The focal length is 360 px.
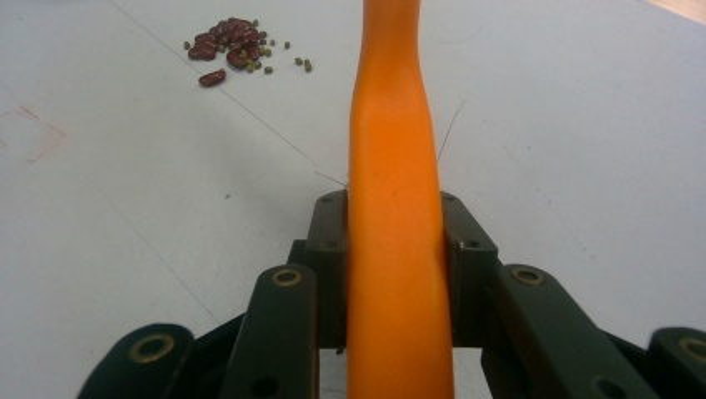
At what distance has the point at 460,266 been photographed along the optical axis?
77mm

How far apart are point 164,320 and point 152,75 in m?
0.162

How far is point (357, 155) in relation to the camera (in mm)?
100

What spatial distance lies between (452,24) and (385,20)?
191mm

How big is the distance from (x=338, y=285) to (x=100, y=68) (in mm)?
252

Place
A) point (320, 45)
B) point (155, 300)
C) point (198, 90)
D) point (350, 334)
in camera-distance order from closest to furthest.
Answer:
1. point (350, 334)
2. point (155, 300)
3. point (198, 90)
4. point (320, 45)

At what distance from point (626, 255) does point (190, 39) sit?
30.2 centimetres

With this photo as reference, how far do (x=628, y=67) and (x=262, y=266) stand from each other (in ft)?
0.933

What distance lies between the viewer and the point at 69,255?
0.581 feet

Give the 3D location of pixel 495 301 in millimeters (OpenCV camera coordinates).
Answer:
(28, 20, 71)

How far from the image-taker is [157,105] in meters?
0.225

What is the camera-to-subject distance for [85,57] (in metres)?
0.243

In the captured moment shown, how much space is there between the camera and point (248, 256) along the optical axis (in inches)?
7.09

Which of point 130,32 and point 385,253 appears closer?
point 385,253

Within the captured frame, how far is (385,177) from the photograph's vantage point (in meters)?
0.093

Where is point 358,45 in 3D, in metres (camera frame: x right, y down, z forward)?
(0.005, -0.110, 0.258)

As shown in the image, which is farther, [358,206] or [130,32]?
[130,32]

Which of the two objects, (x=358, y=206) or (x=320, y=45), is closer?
(x=358, y=206)

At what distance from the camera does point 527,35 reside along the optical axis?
0.270m

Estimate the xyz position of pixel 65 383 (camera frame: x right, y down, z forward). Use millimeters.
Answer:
(-120, 77, 151)

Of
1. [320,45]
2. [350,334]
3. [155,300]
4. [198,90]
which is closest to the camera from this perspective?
[350,334]

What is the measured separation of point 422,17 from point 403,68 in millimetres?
192

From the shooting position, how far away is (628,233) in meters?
0.193
